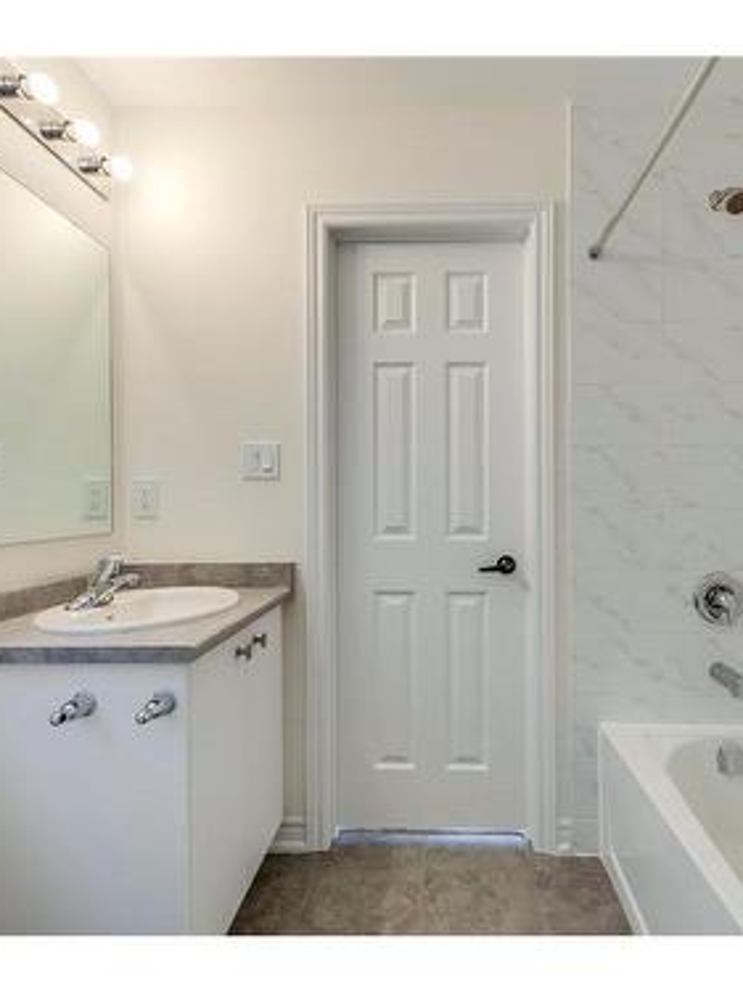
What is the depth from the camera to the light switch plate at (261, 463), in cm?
180.6
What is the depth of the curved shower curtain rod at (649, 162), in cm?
99.0
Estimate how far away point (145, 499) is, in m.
1.812
